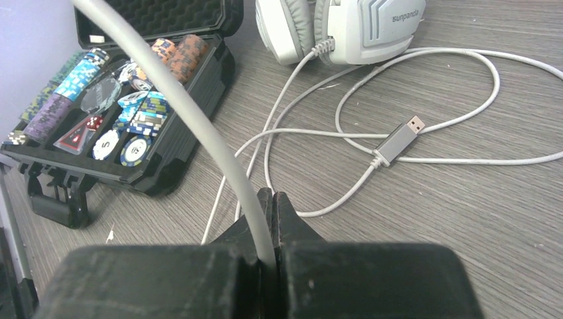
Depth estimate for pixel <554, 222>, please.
0.179 meters.
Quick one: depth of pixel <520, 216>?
0.187 meters.
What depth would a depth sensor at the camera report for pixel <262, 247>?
0.074 meters.
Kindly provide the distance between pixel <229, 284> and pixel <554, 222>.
0.231 meters.
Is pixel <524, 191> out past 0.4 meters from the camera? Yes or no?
No.
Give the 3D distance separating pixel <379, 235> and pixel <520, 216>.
0.090 meters.
